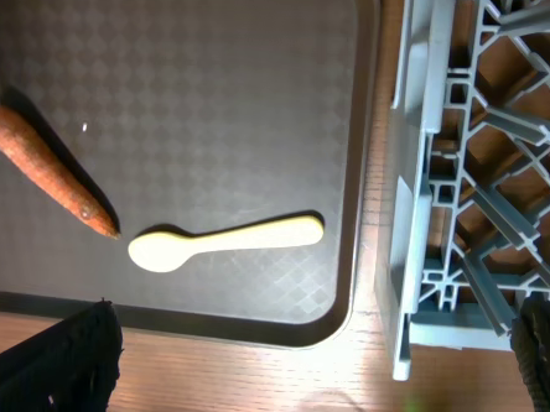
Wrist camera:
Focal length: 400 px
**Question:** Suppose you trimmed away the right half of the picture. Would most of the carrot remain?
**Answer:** yes

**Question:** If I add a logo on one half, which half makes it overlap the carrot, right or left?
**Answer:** left

